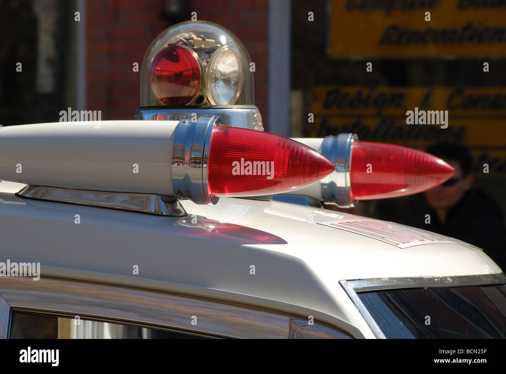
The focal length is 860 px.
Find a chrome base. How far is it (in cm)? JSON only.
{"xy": [108, 199], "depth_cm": 130.2}
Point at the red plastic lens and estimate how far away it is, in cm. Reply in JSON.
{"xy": [260, 163], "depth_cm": 125.2}
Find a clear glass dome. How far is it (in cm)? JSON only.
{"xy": [197, 67], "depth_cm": 158.3}
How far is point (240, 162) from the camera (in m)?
1.243
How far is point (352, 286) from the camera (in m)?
1.191
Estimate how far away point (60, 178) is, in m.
1.303
